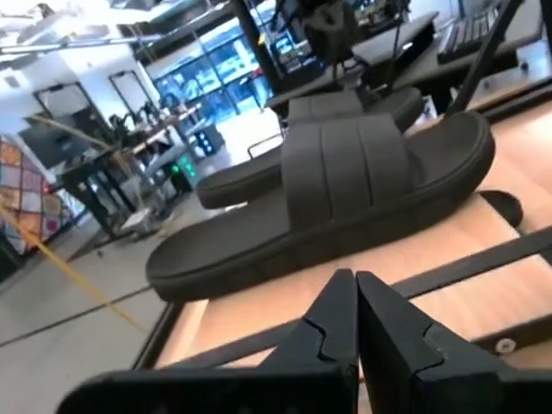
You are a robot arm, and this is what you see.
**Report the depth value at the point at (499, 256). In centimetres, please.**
The camera is 13.7 cm from the point at (499, 256).

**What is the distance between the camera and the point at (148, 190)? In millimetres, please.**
Around 4982 mm.

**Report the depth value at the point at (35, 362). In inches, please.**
117.5 in from the camera.

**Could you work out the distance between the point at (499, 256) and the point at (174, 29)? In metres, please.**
Best guess: 5.897 m.

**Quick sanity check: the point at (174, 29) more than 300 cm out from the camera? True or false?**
true

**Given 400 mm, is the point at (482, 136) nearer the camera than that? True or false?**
true

